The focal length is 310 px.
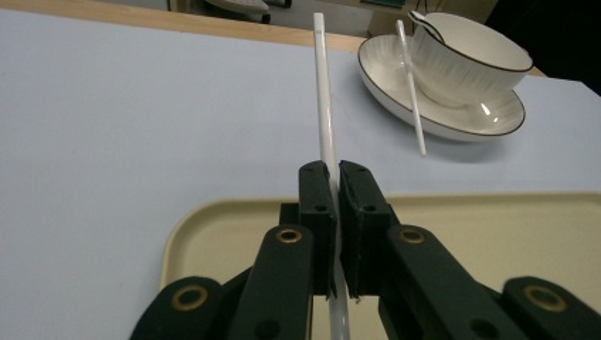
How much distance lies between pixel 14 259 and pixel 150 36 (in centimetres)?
24.8

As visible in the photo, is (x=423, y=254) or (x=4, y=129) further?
(x=4, y=129)

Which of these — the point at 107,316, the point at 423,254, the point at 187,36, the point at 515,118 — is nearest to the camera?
the point at 423,254

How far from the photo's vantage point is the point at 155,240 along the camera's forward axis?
0.573ft

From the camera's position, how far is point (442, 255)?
0.201ft

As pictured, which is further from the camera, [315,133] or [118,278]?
[315,133]

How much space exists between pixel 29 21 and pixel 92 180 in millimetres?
219

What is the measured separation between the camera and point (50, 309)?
143 mm

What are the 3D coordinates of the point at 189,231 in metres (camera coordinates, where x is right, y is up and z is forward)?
(-0.064, -0.035, 0.175)

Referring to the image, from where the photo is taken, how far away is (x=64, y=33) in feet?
0.954

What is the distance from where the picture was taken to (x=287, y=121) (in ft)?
0.885

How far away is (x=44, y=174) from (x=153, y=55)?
0.157 metres

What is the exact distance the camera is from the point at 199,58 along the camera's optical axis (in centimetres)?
30.7

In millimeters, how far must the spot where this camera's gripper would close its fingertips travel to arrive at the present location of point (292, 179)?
114

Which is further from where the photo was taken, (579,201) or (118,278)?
(579,201)

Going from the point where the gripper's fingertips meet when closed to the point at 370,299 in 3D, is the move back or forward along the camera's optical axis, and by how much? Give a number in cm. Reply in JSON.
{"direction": "forward", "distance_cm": 6.1}

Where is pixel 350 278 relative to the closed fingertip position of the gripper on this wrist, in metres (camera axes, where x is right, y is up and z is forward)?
(0.004, -0.021, -0.033)

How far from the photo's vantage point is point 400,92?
32.7cm

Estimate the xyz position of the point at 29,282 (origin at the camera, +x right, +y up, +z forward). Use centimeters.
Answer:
(-13.2, -5.5, 14.8)

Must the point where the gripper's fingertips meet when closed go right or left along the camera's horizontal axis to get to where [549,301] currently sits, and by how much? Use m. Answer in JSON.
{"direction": "right", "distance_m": 0.034}

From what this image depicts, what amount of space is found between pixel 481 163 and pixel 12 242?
1.135 feet

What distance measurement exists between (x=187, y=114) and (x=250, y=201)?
4.26 inches

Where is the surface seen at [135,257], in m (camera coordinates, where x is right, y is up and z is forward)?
(-0.090, -0.047, 0.166)

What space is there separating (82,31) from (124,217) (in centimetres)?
23.0

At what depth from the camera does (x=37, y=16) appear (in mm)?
301

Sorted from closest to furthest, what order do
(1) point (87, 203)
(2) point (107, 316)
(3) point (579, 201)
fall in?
(2) point (107, 316) < (1) point (87, 203) < (3) point (579, 201)

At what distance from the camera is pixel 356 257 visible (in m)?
0.075
